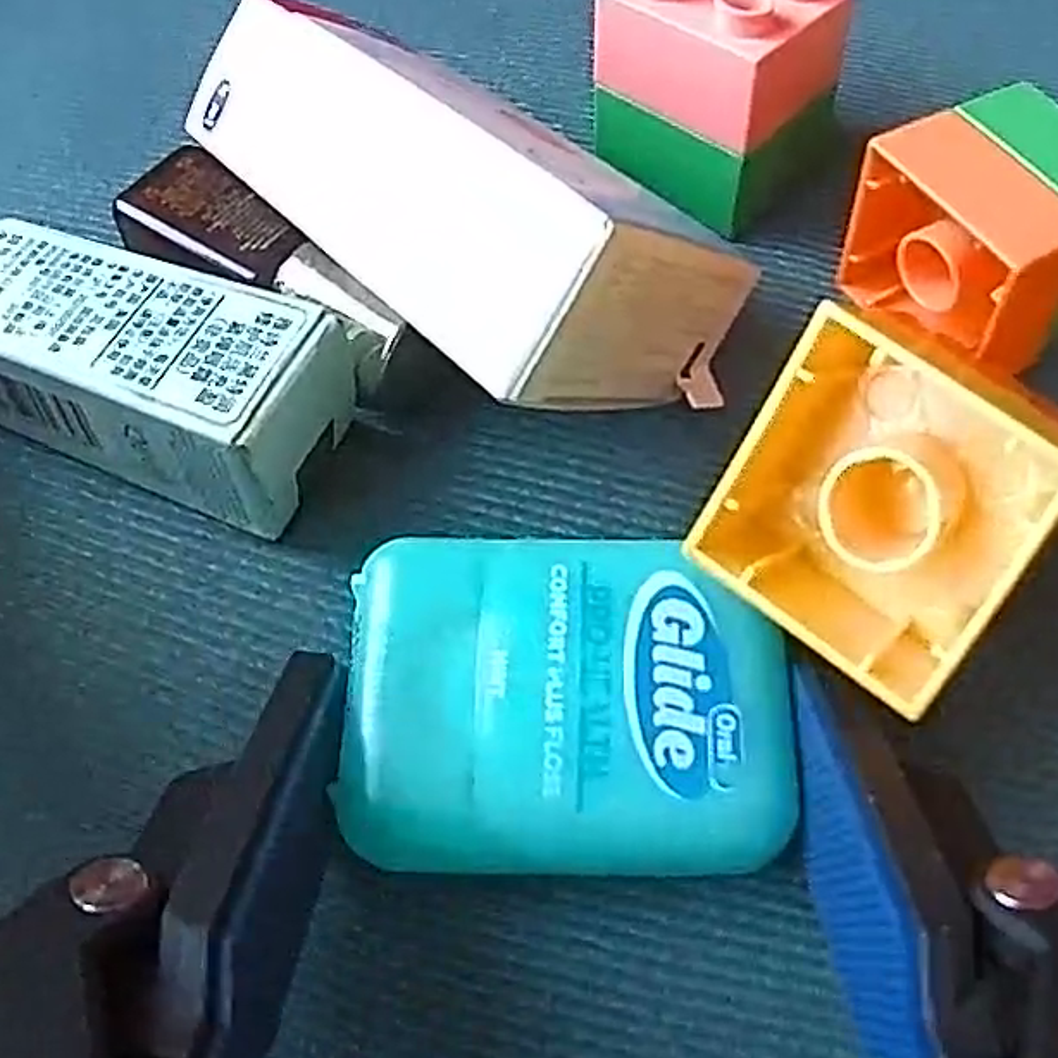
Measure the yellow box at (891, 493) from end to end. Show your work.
True size ~ 3.3 cm
Edge pixels: (803, 641), (969, 363)
Size in the image = sqrt((969 - 803)**2 + (641 - 363)**2) = 324 px
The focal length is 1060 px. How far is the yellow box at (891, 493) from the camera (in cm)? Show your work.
Distance = focal length * true size / size in the image = 1060 * 3.3 / 324 = 10.8 cm
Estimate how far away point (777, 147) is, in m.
0.174
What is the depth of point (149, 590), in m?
0.136
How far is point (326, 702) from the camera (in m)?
0.106
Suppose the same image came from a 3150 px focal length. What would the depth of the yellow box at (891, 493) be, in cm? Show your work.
Distance = focal length * true size / size in the image = 3150 * 3.3 / 324 = 32.1 cm
